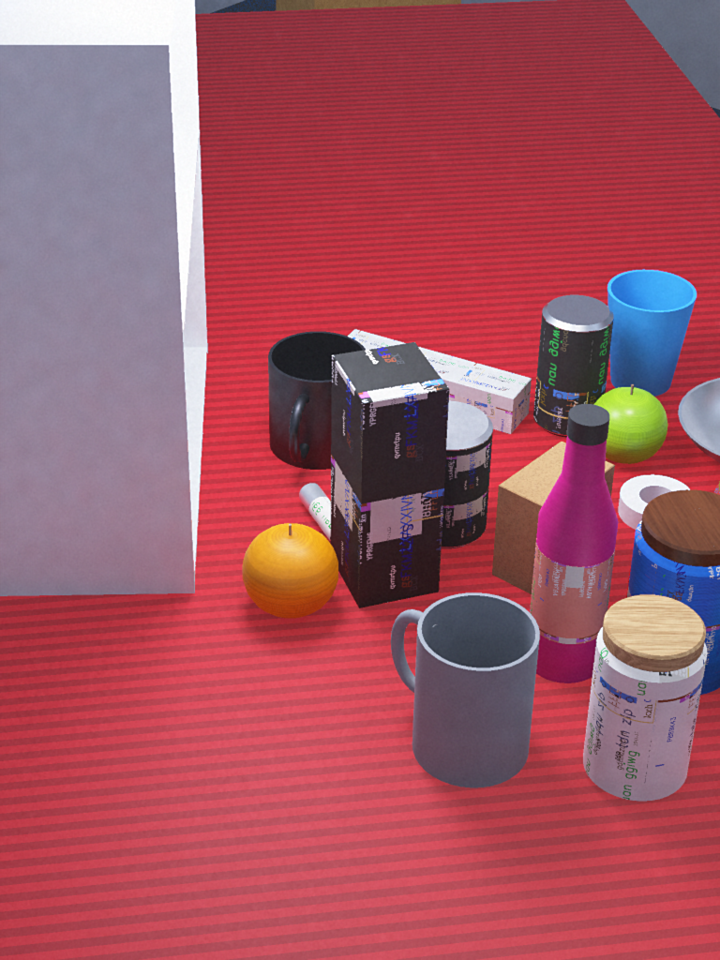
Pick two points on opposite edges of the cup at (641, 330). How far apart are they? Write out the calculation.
Real span ≈ 6.9 cm
Endpoints: (613, 324), (683, 339)
Span in the image = √((683 - 613)² + (339 - 324)²) = 72 px
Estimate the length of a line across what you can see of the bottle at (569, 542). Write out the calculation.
Real span ≈ 5.9 cm
Endpoints: (536, 539), (614, 547)
Span in the image = √((614 - 536)² + (547 - 539)²) = 78 px
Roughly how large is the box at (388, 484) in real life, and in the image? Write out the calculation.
Real span ≈ 21.5 cm
Endpoints: (388, 602), (390, 346)
Span in the image = √((390 - 388)² + (602 - 346)²) = 256 px
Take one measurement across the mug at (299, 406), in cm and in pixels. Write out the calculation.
Real span ≈ 12.8 cm
Endpoints: (284, 461), (322, 331)
Span in the image = √((322 - 284)² + (461 - 331)²) = 135 px
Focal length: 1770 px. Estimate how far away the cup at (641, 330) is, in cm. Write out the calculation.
Distance from the camera = focal length × real span / span in the image = 1770 × 6.9 / 72 = 169.6 cm
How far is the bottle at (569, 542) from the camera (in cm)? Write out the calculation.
Distance from the camera = focal length × real span / span in the image = 1770 × 5.9 / 78 = 133.9 cm
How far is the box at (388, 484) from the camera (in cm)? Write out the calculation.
Distance from the camera = focal length × real span / span in the image = 1770 × 21.5 / 256 = 148.7 cm
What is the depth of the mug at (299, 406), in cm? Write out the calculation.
Distance from the camera = focal length × real span / span in the image = 1770 × 12.8 / 135 = 167.8 cm
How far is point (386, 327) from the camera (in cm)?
185.0
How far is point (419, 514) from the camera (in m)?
1.428
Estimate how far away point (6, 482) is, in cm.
140.5
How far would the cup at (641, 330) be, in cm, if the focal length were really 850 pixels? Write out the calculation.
Distance from the camera = focal length × real span / span in the image = 850 × 6.9 / 72 = 81.5 cm
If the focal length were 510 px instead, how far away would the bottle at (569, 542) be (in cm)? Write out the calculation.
Distance from the camera = focal length × real span / span in the image = 510 × 5.9 / 78 = 38.6 cm
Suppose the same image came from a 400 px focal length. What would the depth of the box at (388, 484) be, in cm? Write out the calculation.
Distance from the camera = focal length × real span / span in the image = 400 × 21.5 / 256 = 33.6 cm
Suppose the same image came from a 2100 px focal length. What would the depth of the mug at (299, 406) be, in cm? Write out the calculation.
Distance from the camera = focal length × real span / span in the image = 2100 × 12.8 / 135 = 199.1 cm
